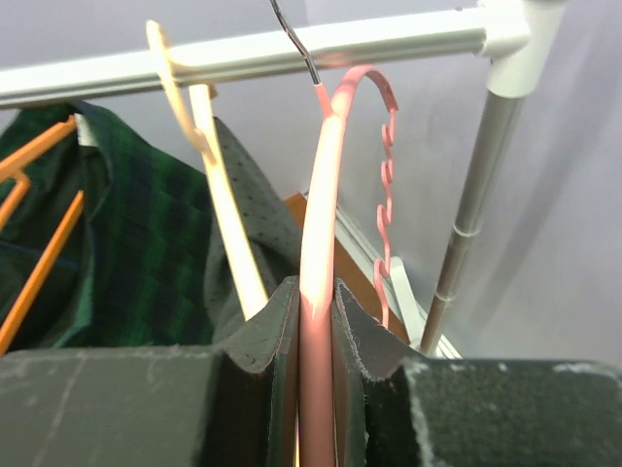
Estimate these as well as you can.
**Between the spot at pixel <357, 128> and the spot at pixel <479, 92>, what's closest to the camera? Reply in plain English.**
It's the spot at pixel <479, 92>.

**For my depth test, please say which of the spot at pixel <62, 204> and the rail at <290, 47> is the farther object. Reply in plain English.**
That would be the spot at pixel <62, 204>.

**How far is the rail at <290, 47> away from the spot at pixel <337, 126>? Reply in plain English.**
About 5.2cm.

